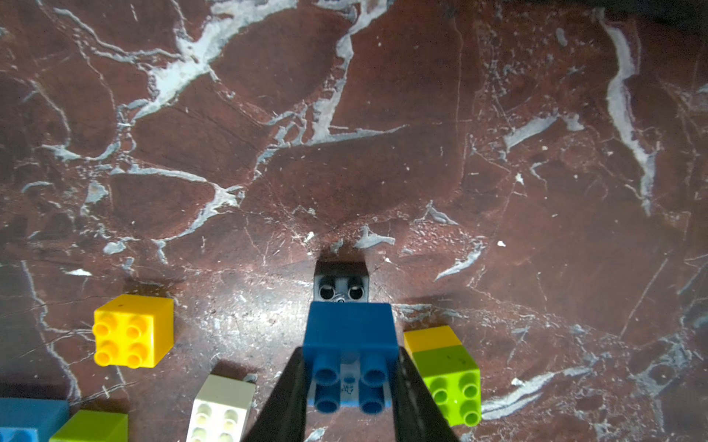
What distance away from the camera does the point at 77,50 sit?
0.132m

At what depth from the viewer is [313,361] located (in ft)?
0.275

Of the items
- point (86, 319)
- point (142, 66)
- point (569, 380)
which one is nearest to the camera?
point (142, 66)

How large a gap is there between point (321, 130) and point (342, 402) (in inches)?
4.88

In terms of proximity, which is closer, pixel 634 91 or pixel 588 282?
pixel 634 91

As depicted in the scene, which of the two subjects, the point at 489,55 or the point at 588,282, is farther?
the point at 588,282

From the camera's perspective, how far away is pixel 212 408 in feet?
0.498

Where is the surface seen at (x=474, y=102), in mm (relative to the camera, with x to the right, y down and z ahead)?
(75, -63, 147)

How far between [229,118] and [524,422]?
288 mm

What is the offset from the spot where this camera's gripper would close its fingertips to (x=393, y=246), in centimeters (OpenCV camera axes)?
(2.8, -3.3, 6.4)

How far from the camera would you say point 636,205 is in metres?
0.163

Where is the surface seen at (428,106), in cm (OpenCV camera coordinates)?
(4.7, -6.1, 14.6)

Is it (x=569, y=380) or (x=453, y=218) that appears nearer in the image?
(x=453, y=218)

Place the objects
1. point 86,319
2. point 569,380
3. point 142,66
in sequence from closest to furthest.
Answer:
point 142,66 < point 86,319 < point 569,380

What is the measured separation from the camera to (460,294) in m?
0.168

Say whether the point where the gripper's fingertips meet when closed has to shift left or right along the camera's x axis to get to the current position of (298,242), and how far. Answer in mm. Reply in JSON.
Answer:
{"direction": "left", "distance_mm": 32}

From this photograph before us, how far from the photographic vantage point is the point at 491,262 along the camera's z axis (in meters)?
0.165

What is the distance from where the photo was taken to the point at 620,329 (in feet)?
0.586

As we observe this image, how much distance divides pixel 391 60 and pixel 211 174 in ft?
0.396

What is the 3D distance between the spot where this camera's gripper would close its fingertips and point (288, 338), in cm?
8.6

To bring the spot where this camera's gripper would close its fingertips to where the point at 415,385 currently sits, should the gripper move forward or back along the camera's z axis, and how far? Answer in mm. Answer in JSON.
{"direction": "back", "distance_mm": 22}

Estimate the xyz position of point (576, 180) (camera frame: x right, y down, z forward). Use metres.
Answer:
(0.146, -0.022, 0.158)

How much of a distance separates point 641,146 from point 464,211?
118mm

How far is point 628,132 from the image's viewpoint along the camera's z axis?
0.154 m

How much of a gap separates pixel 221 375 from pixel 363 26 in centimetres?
22.3

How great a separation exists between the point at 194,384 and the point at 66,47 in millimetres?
200

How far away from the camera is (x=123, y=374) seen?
0.545 feet
